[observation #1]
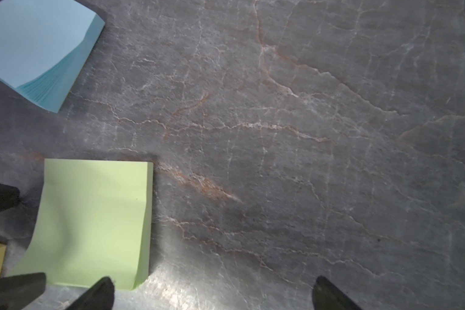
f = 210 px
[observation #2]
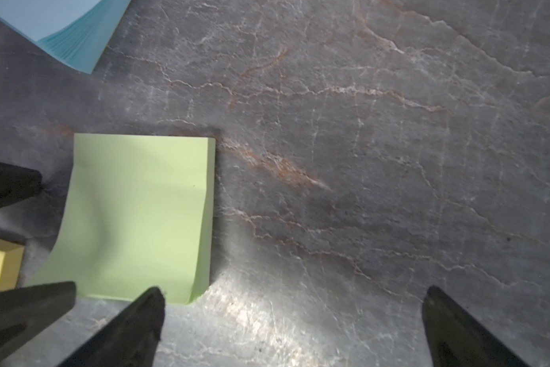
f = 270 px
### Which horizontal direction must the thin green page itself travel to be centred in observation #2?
right

